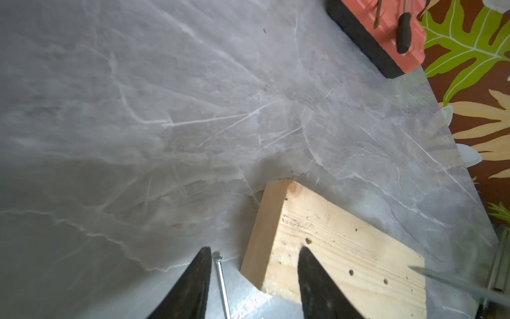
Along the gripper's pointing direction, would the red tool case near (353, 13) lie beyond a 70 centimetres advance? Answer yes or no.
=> No
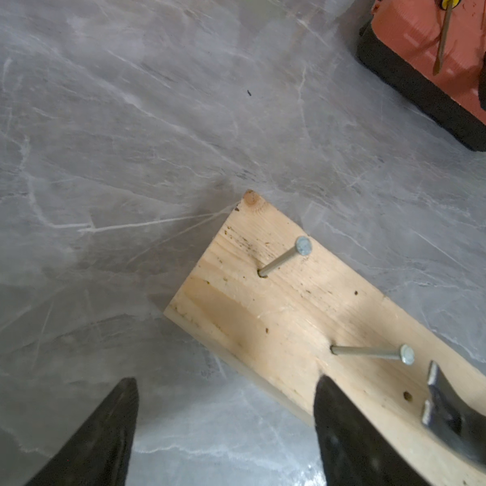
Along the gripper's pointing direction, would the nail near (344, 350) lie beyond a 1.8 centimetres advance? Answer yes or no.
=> Yes
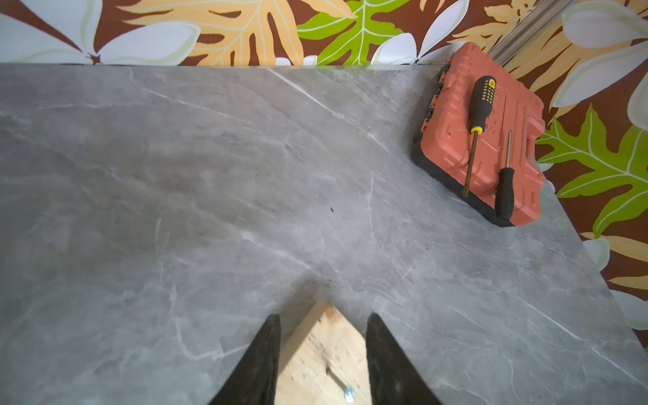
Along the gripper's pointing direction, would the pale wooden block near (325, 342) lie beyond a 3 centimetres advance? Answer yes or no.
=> Yes
